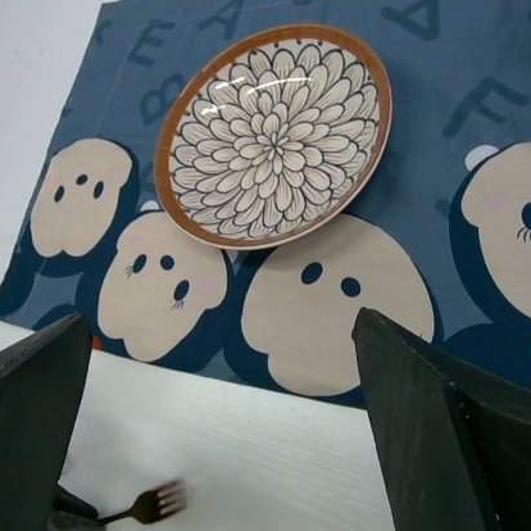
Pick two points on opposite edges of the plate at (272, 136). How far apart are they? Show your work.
Real span ≈ 20.2 cm
Opposite edges: (183, 229), (367, 44)
Span in the image = √((367 − 183)² + (229 − 44)²) = 261 px
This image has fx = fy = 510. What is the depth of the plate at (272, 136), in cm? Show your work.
Distance from the camera = focal length × real span ÷ span in the image = 510 × 20.2 ÷ 261 = 39.5 cm
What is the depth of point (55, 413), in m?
0.120
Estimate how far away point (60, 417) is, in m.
0.124
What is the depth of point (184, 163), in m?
0.452
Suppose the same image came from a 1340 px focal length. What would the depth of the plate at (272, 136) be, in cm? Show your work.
Distance from the camera = focal length × real span ÷ span in the image = 1340 × 20.2 ÷ 261 = 103.7 cm
